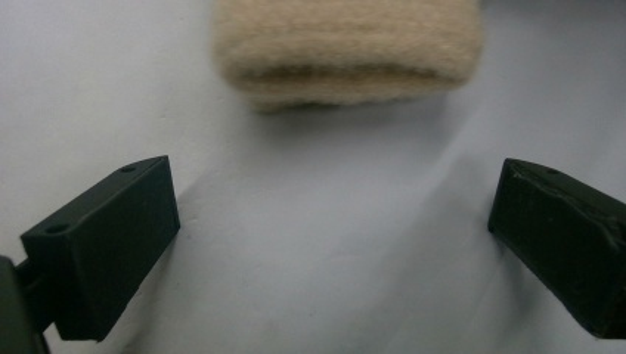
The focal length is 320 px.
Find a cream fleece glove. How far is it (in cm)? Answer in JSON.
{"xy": [335, 52], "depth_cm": 7.8}
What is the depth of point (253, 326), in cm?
8.2
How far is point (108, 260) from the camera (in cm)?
6.0
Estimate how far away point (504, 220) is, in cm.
7.7
